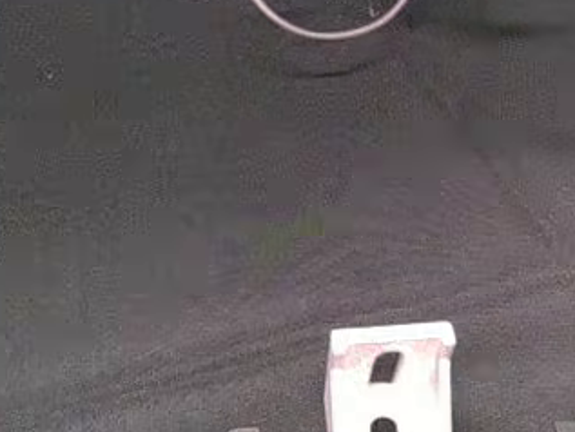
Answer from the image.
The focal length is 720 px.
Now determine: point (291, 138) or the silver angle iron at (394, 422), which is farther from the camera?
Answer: point (291, 138)
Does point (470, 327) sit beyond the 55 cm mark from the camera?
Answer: no
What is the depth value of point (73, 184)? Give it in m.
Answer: 0.285
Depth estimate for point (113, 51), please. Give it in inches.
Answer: 13.4
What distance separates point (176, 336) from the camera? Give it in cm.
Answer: 24.2
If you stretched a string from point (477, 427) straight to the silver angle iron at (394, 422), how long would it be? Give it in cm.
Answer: 2.8
